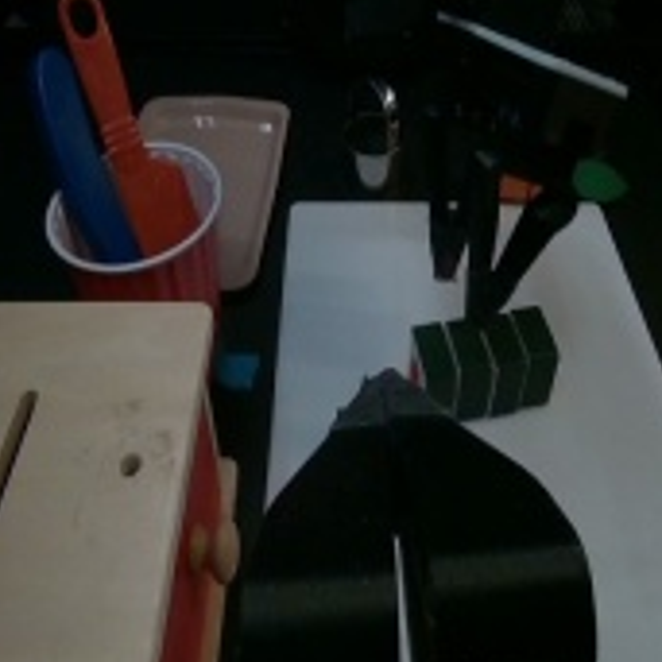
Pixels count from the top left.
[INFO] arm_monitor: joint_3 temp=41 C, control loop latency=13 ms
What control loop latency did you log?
13 ms
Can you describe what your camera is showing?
My dark gripper reaches over a white board towards a green segmented block that another robot gripper is also near, with a wooden box and a red cup of utensils on the left.
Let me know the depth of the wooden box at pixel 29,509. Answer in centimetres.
25.0 cm
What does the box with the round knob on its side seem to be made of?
It seems to be made of light-coloured wood, with a red-painted side.
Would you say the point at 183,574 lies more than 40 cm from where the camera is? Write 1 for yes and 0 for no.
0
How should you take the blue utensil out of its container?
Grip its upper end and lift straight up.
